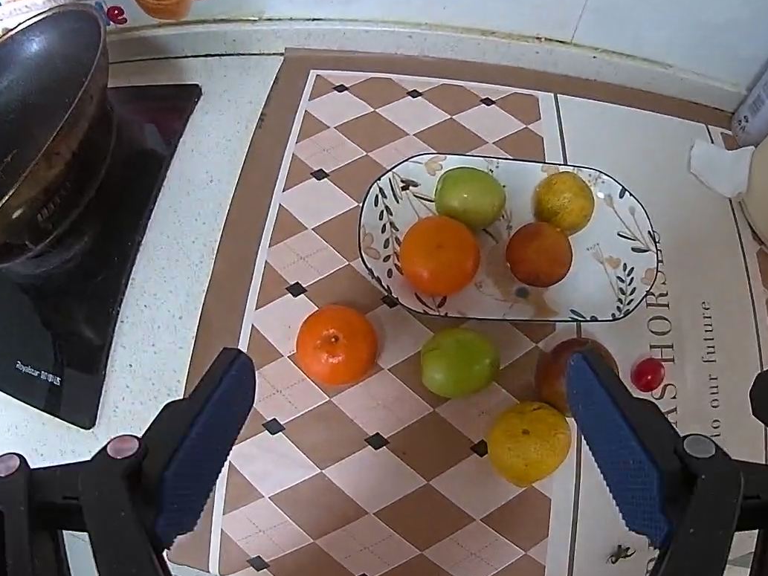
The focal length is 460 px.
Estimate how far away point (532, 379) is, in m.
0.354
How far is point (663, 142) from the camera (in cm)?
48.3
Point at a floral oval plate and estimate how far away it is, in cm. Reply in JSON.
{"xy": [619, 286], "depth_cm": 38.2}
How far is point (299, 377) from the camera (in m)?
0.349
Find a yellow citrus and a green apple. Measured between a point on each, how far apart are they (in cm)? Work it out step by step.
Yellow citrus: pixel (563, 201), depth ~ 36.8 cm
Green apple: pixel (468, 198), depth ~ 36.8 cm
Gap in the image plane ~ 8.1 cm
Depth gap = 36.8 - 36.8 = 0.0 cm
Straight-line distance = sqrt(gap in the image plane**2 + depth gap**2) = sqrt(8.1**2 + 0.0**2) = 8.1 cm
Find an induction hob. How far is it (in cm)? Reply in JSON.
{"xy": [32, 316], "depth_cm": 34.5}
